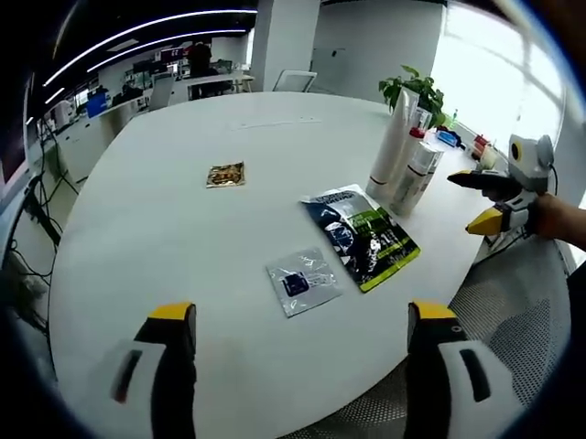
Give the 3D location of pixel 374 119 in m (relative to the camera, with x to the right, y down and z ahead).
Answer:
(0.356, -0.462, 0.762)

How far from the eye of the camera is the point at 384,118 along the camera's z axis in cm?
83.4

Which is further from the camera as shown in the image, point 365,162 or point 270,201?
point 365,162

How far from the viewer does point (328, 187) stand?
12.40 inches

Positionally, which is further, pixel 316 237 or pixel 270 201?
pixel 270 201

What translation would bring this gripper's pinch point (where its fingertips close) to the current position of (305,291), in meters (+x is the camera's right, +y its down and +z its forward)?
(0.011, 0.023, 0.063)

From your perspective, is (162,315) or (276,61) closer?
(162,315)

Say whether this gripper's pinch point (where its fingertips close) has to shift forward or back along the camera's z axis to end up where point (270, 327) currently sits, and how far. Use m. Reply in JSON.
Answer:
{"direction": "forward", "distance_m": 0.032}

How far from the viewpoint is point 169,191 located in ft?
0.875

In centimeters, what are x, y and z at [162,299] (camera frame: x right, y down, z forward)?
(-14.1, 8.4, 15.3)

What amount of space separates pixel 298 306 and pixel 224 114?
25.22 inches

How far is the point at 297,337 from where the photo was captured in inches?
6.02

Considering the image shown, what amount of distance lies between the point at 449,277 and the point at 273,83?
2.984m

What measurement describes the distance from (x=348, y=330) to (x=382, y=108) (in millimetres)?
1421

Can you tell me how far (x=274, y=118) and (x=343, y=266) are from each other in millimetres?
522

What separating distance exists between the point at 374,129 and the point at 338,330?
69.0 cm

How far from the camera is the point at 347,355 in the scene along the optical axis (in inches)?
5.60

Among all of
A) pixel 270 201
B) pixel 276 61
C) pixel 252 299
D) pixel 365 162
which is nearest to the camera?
pixel 252 299

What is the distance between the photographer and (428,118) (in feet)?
0.754

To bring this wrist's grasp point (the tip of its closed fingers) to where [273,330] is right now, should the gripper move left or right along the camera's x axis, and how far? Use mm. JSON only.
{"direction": "left", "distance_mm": 19}

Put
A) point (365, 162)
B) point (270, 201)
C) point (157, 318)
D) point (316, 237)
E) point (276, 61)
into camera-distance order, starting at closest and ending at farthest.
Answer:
point (157, 318)
point (316, 237)
point (270, 201)
point (365, 162)
point (276, 61)

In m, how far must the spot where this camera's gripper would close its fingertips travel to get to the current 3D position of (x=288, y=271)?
0.077

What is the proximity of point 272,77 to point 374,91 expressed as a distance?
1482mm

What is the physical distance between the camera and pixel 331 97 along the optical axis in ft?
3.425

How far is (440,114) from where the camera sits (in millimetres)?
672

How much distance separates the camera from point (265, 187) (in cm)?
29.7

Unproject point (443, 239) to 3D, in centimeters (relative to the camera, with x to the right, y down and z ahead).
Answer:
(25.3, 3.5, 26.3)
